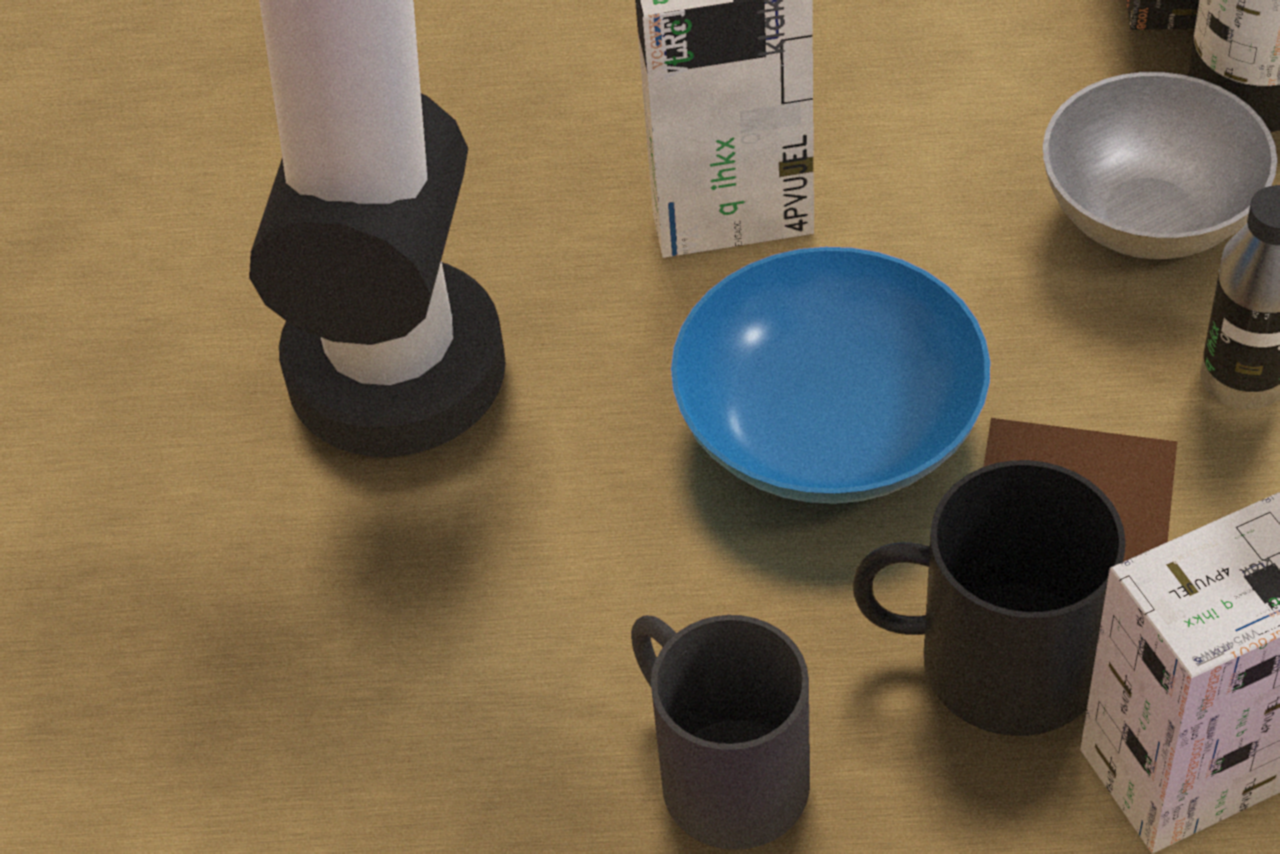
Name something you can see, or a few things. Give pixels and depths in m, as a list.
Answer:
- mug (1013,564): 1.231 m

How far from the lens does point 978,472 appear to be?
3.816 ft

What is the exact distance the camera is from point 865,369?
4.393ft

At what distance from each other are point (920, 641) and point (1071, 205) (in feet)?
0.911

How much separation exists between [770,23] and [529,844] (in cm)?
44.9

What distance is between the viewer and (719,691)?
3.879ft

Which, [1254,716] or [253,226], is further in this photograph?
[253,226]

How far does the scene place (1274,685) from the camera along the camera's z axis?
1069mm

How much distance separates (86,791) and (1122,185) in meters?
0.683

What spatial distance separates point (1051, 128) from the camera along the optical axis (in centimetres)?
137.9

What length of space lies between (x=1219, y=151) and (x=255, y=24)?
0.616m

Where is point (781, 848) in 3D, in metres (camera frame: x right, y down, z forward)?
(0.069, 0.205, 1.164)

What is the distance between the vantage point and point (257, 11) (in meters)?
1.561

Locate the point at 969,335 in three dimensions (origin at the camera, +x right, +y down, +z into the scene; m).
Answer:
(0.180, -0.050, 1.305)

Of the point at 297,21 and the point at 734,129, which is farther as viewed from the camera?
the point at 734,129

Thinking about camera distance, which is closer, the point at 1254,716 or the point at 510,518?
the point at 1254,716

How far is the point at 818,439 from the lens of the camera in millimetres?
1311

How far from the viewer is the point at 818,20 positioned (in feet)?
4.994
